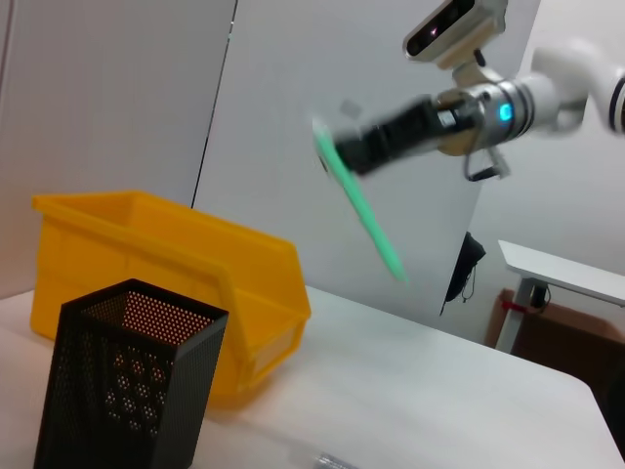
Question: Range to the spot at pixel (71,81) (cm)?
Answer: Approximately 58.9 centimeters

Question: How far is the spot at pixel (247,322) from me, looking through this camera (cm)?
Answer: Approximately 56.0 centimeters

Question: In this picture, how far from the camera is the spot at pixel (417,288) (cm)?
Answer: Approximately 85.9 centimeters

